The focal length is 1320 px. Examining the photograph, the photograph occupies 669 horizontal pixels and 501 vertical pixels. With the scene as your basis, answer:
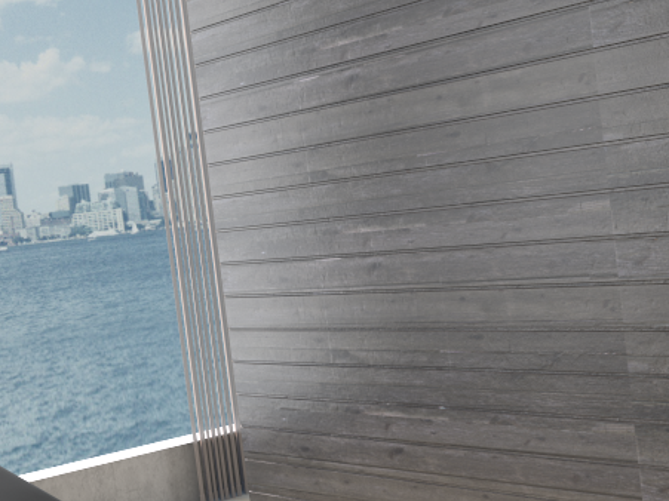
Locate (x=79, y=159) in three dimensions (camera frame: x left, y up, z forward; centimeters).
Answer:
(637, 228, 3373)

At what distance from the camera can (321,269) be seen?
4.58 m

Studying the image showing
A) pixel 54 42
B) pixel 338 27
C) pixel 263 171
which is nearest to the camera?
pixel 338 27

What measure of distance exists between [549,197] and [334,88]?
1015 millimetres

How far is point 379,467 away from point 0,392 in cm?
3050

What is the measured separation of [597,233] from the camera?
3.55 meters

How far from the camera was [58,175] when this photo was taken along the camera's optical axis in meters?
33.7

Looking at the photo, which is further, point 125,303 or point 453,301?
point 125,303

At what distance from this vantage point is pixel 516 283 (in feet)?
12.5

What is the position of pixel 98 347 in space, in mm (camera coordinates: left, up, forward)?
(5938, -2467, 33895)

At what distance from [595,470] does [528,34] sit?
1242 millimetres

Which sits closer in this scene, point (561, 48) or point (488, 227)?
point (561, 48)

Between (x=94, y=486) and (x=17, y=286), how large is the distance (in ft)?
95.5

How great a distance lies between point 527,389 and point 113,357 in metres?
30.8

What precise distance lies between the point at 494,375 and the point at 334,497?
1.01m

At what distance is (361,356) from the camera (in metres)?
4.45

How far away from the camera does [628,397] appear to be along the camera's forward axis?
11.6ft

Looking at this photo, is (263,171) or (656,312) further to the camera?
(263,171)

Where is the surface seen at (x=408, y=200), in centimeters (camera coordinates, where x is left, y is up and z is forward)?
(-24, 16, 416)

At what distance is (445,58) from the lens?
3.95 metres

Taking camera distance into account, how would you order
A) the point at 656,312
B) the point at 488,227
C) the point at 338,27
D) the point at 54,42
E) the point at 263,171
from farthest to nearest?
the point at 54,42 > the point at 263,171 > the point at 338,27 > the point at 488,227 > the point at 656,312

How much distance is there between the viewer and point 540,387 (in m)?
3.79

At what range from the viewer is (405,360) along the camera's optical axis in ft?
14.0
